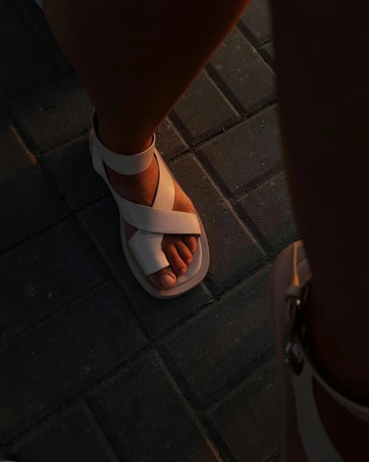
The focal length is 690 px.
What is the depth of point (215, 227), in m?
0.836
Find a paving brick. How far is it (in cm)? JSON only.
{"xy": [118, 263], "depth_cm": 80.4}
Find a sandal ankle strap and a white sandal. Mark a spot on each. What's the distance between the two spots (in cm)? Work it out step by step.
Sandal ankle strap: pixel (120, 158), depth ≈ 73.3 cm
White sandal: pixel (151, 220), depth ≈ 78.0 cm
Difference in the image plane ≈ 7.2 cm
Depth difference = 78.0 − 73.3 = 4.7 cm
Total distance = √(difference in the image plane² + depth difference²) = √(7.2² + 4.7²) = 8.6 cm
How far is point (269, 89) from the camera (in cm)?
92.5
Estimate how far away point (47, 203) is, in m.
0.826
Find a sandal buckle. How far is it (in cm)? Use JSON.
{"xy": [291, 336], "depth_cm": 52.1}
